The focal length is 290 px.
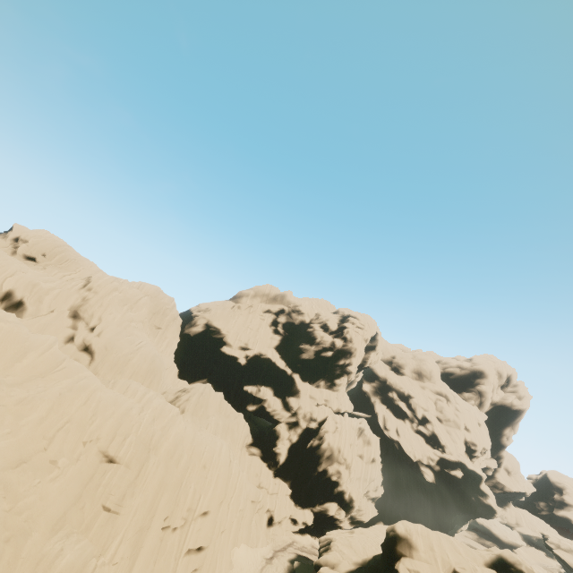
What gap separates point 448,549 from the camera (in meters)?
21.5

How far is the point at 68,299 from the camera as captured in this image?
3566 cm

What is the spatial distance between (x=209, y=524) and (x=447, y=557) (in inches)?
786

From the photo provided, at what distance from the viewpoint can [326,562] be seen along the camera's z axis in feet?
85.4

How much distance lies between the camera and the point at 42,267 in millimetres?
38875

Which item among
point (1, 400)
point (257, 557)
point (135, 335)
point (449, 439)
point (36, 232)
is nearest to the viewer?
point (1, 400)

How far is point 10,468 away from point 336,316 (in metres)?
54.8

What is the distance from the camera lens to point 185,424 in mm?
32188

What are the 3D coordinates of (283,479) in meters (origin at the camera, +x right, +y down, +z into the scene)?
(-0.47, 28.73, 42.66)

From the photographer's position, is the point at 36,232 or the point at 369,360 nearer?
the point at 36,232

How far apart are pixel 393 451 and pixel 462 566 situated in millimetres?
38577

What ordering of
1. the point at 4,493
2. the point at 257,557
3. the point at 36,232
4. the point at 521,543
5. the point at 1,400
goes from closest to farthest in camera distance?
the point at 4,493, the point at 1,400, the point at 257,557, the point at 36,232, the point at 521,543

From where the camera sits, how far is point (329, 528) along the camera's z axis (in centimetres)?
4500

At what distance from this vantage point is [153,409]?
27.3 meters

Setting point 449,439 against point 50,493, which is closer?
point 50,493

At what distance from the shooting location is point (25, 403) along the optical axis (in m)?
17.4

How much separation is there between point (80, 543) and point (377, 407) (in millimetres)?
59092

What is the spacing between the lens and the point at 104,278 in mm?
39688

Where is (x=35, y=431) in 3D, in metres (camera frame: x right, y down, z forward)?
(-15.12, 8.76, 17.25)

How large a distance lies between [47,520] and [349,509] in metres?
43.4

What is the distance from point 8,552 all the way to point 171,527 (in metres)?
15.8

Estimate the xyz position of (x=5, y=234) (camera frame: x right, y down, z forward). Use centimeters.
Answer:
(-4154, -775, 4241)

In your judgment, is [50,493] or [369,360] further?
[369,360]
